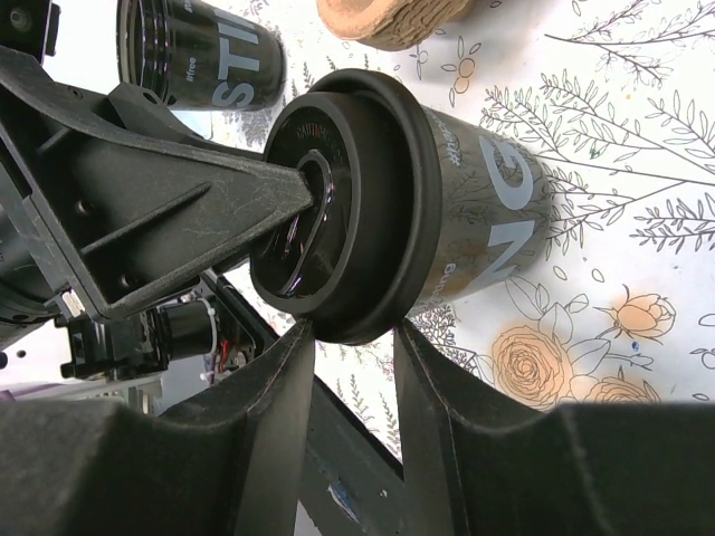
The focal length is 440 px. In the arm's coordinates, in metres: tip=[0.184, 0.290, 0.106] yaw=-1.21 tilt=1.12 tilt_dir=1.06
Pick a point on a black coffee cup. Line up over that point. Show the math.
Black coffee cup: pixel (190, 50)
Where the gripper would land: (353, 329)
Offset right in the picture ~ -0.194 m
Offset up in the picture ~ 0.150 m
Picture right, in the arm's axes = (cos(yaw), sin(yaw)) = (cos(-1.21), sin(-1.21)) = (0.353, -0.936)
Picture up, in the arm's axes = (-sin(yaw), cos(yaw)) = (0.936, 0.353)
Move = offset right * picture right + offset up * picture up = -0.194 * (0.353, -0.936) + 0.150 * (0.936, 0.353) = (0.072, 0.235) m
Target = tip + move = (0.184, 0.290) + (0.072, 0.235) = (0.256, 0.525) m
Length of the move = sqrt(0.072**2 + 0.235**2) = 0.246 m
Lined up to begin with (within 0.02 m)? 0.246 >= 0.02, so no
